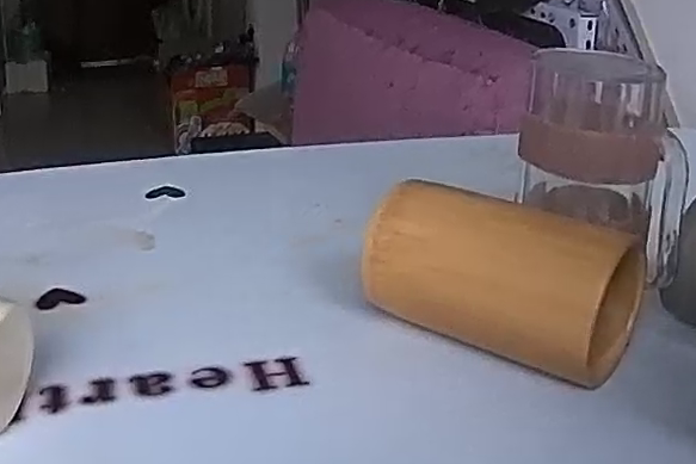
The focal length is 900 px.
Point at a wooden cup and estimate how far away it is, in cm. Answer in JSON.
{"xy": [541, 289], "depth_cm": 36.5}
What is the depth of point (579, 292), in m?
0.36
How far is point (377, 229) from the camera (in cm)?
41.5
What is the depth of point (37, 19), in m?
4.02
